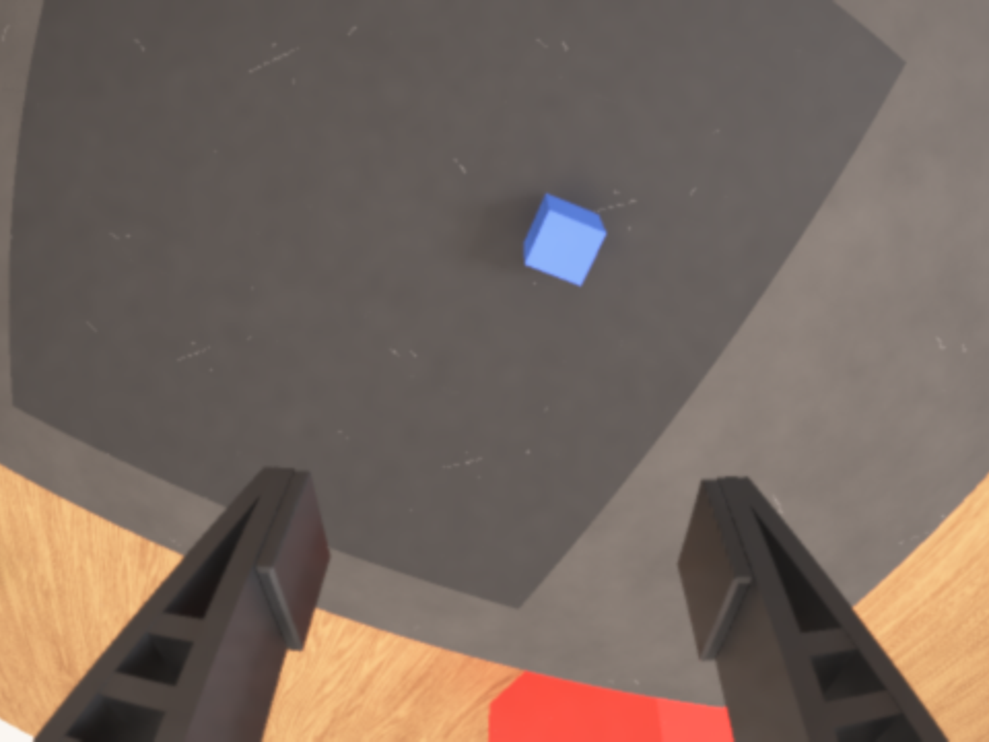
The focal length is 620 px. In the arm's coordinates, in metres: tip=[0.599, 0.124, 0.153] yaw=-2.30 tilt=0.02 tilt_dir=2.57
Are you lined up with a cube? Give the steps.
Cube: pixel (563, 240)
Spot straight below the gripper: (509, 162)
Error right in the picture: about 0.023 m
Error up in the picture: about -0.028 m
Picture right, in the arm's axes = (cos(yaw), sin(yaw)) = (cos(-2.30), sin(-2.30)) = (-0.666, -0.746)
Picture up, in the arm's axes = (-sin(yaw), cos(yaw)) = (0.746, -0.666)
Move = error right * picture right + error up * picture up = 0.023 * (-0.666, -0.746) + (-0.028) * (0.746, -0.666) = (-0.036, 0.001) m
Goal = tip + move = (0.599, 0.124) + (-0.036, 0.001) = (0.563, 0.125) m
Distance to move = sqrt((-0.036)^2 + 0.001^2) = 0.036 m
Lined up (within 0.02 m)? 0.036 >= 0.02, so no
